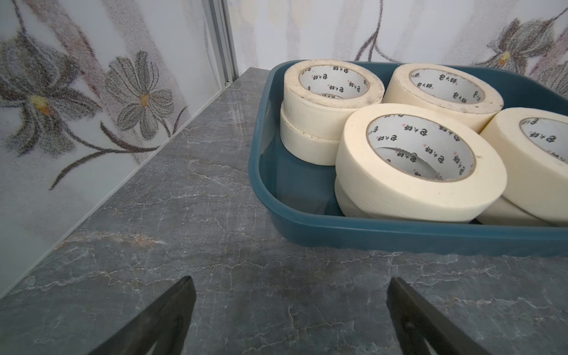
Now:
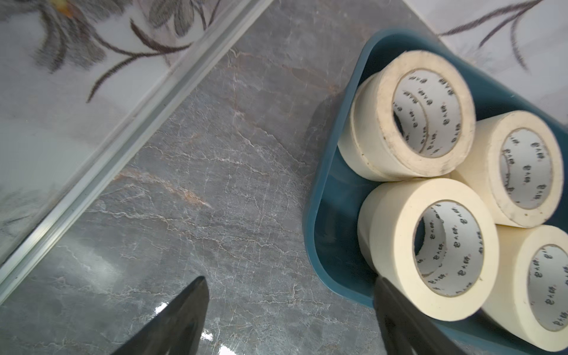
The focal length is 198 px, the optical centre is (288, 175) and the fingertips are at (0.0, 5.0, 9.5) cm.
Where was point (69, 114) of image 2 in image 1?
[28, 200]
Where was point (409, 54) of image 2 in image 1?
[301, 62]
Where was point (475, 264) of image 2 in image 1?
[464, 150]
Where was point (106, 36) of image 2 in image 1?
[77, 132]
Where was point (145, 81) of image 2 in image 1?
[112, 173]
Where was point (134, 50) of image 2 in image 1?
[103, 146]
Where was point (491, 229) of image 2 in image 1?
[450, 121]
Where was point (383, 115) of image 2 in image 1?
[295, 87]
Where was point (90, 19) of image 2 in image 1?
[64, 118]
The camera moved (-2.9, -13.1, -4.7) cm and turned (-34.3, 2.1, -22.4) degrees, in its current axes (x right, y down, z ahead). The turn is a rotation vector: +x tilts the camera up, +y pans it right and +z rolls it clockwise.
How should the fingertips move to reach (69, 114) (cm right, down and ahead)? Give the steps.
Match in image 1: (28, 200)
Lens distortion: small
With the camera's turn undone = (28, 200) rotated by (34.3, -2.1, 22.4) degrees = (-45, -83)
Parallax in y = -83 − 114 = -197 px
Pixels from centre = -83 − 175 = -258 px
Depth = (focal length × move down − pixels from centre × move ahead) / parallax = (198 × (-13.1) − (-258) × (-4.7)) / (-197) = (-2593.8 − 1212.6) / (-197) = -3806.4 / (-197) = 19.3 cm
Right of the camera ≈ -21.4 cm
Down from the camera ≈ -5.6 cm
Offset = (right, down, depth) − fingertips = (-21.4, -5.6, 19.3) − (0.0, 5.0, 9.5) = (-21.4, -10.6, 9.8) cm
Between the fingers? no
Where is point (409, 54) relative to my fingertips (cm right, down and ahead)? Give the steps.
Match in image 1: (301, 62)
Lens distortion: small
With the camera's turn undone = (301, 62) rotated by (34.3, -2.1, 22.4) degrees = (419, -186)
Parallax in y = -186 − 54 = -240 px
Pixels from centre = -186 − 175 = -361 px
Depth = (focal length × move down − pixels from centre × move ahead) / parallax = (198 × (-13.1) − (-361) × (-4.7)) / (-240) = (-2593.8 − 1696.7) / (-240) = -4290.5 / (-240) = 17.9 cm
Right of the camera ≈ 10.9 cm
Down from the camera ≈ -10.2 cm
Offset = (right, down, depth) − fingertips = (10.9, -10.2, 17.9) − (0.0, 5.0, 9.5) = (10.9, -15.2, 8.4) cm
Between the fingers? no
